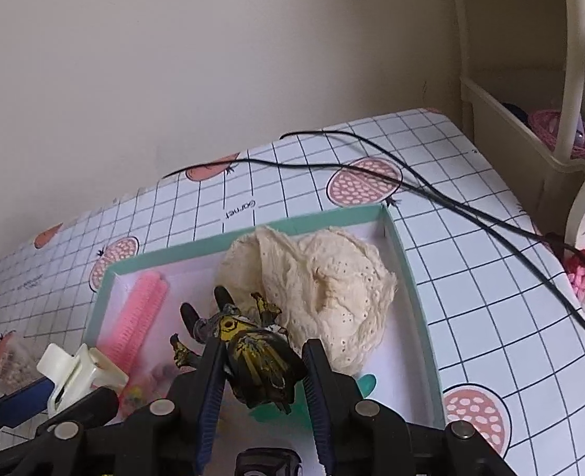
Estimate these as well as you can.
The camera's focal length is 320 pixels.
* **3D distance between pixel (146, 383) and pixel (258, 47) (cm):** 36.2
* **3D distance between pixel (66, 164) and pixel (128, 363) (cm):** 34.7
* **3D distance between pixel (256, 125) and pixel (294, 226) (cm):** 21.9
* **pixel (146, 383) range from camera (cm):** 18.8
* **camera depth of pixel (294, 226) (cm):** 23.8
